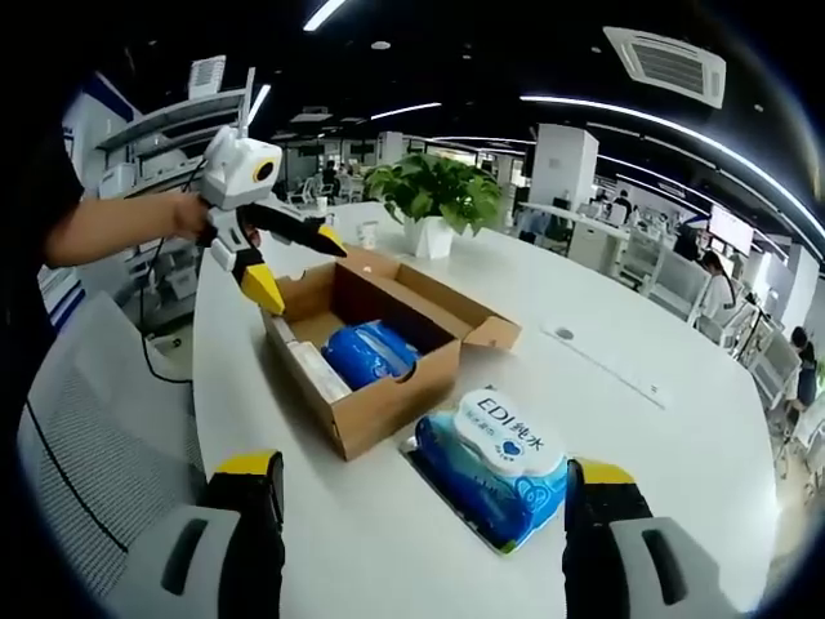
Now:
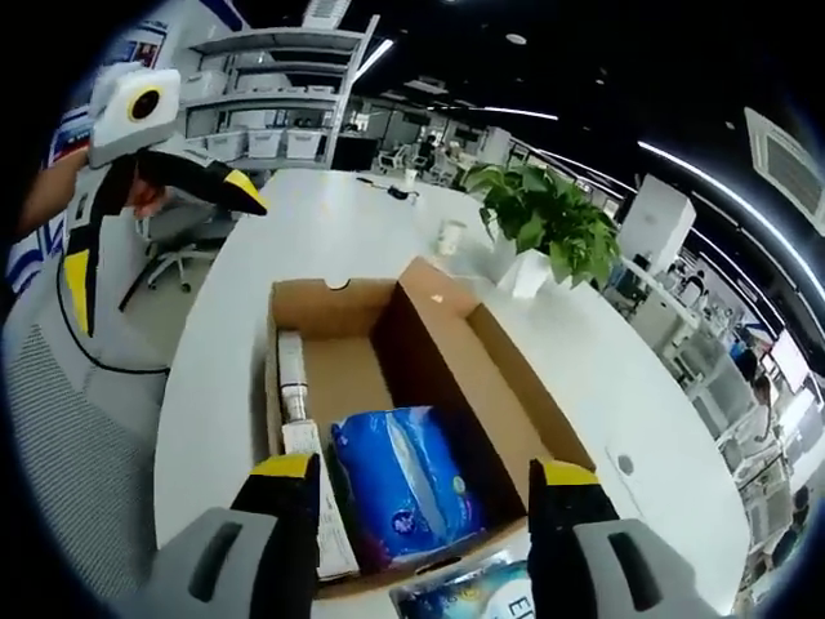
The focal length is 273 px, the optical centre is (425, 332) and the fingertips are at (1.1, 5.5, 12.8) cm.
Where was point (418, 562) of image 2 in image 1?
[392, 378]
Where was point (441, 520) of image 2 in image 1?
[402, 362]
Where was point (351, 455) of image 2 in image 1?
[338, 354]
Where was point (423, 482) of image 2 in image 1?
[387, 349]
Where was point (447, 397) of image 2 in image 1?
[393, 312]
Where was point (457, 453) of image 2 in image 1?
[405, 335]
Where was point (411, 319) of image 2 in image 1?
[354, 280]
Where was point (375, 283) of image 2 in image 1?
[321, 268]
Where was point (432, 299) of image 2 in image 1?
[364, 270]
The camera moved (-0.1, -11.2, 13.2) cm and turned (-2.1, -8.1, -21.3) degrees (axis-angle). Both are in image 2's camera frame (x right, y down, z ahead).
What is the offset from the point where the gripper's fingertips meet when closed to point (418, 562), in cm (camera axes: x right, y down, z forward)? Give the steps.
In image 1: (392, 378)
Lens distortion: too large to triangulate
Depth by eye ≈ 13.4 cm
Right of the camera ≈ -0.5 cm
Down from the camera ≈ 15.4 cm
From the fingertips = (right, down, depth) − fingertips = (-0.5, 15.4, 13.4) − (1.1, 5.5, 12.8) = (-1.6, 9.9, 0.6) cm
Would the fingertips close on that exact spot? no
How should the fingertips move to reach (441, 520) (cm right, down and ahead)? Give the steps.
In image 1: (402, 362)
Lens distortion: too large to triangulate
Depth by eye ≈ 16.3 cm
Right of the camera ≈ 1.2 cm
Down from the camera ≈ 13.5 cm
From the fingertips = (right, down, depth) − fingertips = (1.2, 13.5, 16.3) − (1.1, 5.5, 12.8) = (0.1, 8.0, 3.5) cm
Would the fingertips close on that exact spot? no
